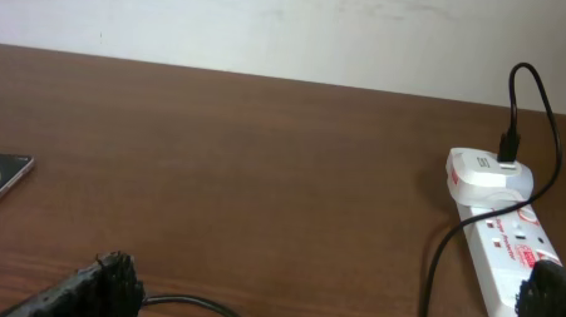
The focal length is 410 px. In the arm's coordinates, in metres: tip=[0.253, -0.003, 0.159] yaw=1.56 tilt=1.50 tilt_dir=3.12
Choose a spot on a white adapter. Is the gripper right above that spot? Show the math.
White adapter: pixel (487, 184)
Going straight down, the gripper lands: below the picture
Offset right in the picture ≈ 0.143 m
Offset up in the picture ≈ 0.216 m
Picture right, in the arm's axes = (cos(yaw), sin(yaw)) = (cos(1.56), sin(1.56)) = (0.011, 1.000)
Picture up, in the arm's axes = (-sin(yaw), cos(yaw)) = (-1.000, 0.011)
Move = offset right * picture right + offset up * picture up = 0.143 * (0.011, 1.000) + 0.216 * (-1.000, 0.011) = (-0.214, 0.145) m
Goal = tip + move = (0.253, -0.003) + (-0.214, 0.145) = (0.039, 0.142) m
Distance to move = sqrt((-0.214)^2 + 0.145^2) = 0.258 m
Lined up (within 0.02 m)? 0.258 >= 0.02, so no
